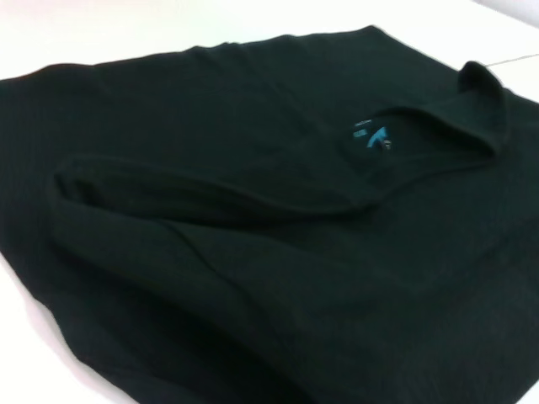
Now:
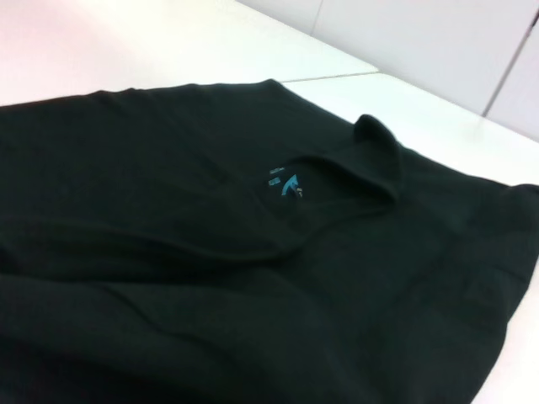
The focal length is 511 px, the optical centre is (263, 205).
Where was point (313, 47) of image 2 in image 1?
[486, 19]
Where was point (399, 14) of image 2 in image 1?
out of view
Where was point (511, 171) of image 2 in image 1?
out of view
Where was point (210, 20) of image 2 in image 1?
out of view
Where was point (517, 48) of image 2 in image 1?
out of view
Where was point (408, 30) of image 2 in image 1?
out of view
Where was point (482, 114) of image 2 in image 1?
out of view
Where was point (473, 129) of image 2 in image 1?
out of view
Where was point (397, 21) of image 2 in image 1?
out of view
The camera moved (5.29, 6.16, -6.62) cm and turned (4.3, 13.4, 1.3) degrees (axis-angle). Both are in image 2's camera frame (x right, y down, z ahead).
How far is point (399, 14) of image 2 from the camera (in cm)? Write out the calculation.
Match in image 1: out of view, so can't triangulate
Depth by eye ≈ 95.8 cm
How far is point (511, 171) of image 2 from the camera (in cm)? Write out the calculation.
Match in image 1: out of view, so can't triangulate
Depth by eye ≈ 67.9 cm
